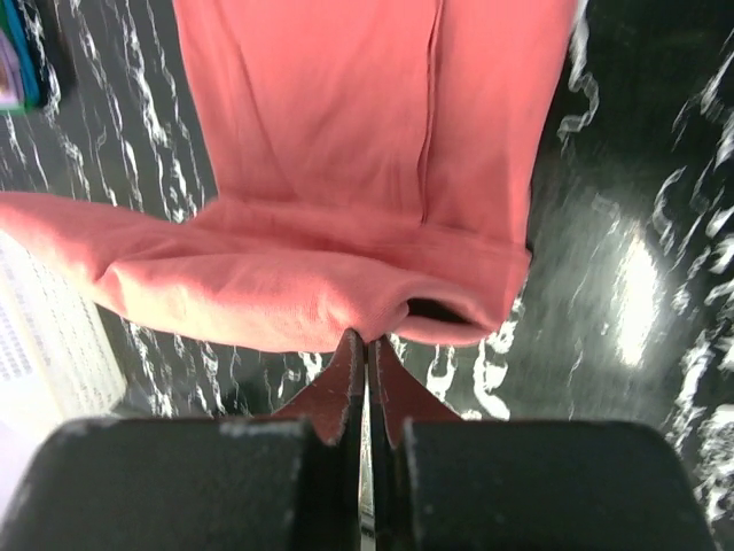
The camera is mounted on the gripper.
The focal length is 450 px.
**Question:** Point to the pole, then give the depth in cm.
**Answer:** no pole visible

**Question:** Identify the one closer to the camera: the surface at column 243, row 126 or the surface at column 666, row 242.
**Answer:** the surface at column 666, row 242

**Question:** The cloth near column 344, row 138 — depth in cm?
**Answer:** about 29.6 centimetres

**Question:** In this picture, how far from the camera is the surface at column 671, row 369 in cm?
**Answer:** about 25.5 centimetres

